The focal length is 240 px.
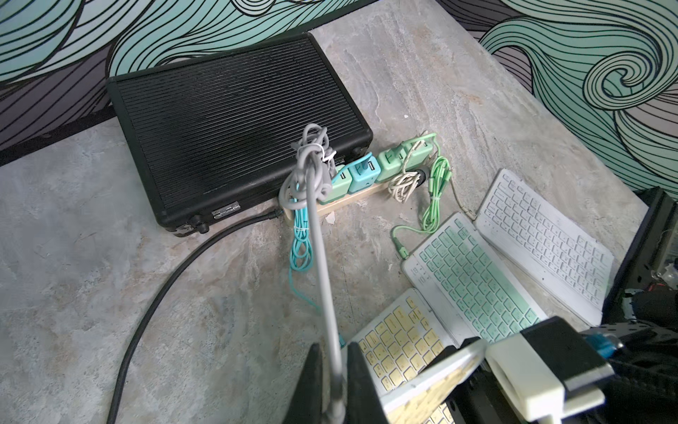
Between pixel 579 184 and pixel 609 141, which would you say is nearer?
pixel 579 184

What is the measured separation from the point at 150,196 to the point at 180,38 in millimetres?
266

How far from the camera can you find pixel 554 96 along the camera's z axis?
573 millimetres

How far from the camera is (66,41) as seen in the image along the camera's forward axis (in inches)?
11.52

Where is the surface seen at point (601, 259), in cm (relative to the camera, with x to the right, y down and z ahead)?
(48.7, 7.2, 43.1)

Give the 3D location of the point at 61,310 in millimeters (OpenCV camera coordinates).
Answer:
(-308, 99, 267)

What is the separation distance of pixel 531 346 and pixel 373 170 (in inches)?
8.71

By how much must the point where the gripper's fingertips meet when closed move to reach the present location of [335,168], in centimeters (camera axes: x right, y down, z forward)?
(0.2, -10.5, 19.7)

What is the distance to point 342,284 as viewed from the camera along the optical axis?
13.16 inches

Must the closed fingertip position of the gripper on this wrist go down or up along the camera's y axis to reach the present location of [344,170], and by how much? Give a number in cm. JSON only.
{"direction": "up", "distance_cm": 10.4}

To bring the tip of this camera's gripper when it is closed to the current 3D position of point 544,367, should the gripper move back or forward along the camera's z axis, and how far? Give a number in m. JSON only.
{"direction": "forward", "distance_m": 0.033}

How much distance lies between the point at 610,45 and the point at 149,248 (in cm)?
88.0

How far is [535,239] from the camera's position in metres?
0.417

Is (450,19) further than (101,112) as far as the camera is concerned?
Yes

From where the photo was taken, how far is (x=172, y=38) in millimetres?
365

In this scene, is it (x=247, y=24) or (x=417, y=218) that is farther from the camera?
(x=247, y=24)

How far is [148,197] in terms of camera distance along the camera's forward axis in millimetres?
264

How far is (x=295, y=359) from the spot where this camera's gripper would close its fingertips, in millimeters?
236

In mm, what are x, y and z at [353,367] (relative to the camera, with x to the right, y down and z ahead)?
(6, 47, 78)

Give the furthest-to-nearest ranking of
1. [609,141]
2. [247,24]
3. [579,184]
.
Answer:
[609,141], [579,184], [247,24]

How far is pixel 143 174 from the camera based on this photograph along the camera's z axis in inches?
10.66

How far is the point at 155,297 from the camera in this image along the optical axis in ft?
0.927

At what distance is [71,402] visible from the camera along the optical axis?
0.807ft

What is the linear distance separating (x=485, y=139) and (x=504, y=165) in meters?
0.061

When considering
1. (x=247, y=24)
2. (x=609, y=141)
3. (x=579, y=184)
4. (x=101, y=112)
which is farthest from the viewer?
(x=609, y=141)

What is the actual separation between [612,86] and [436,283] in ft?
1.891

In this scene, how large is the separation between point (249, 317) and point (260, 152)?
197 mm
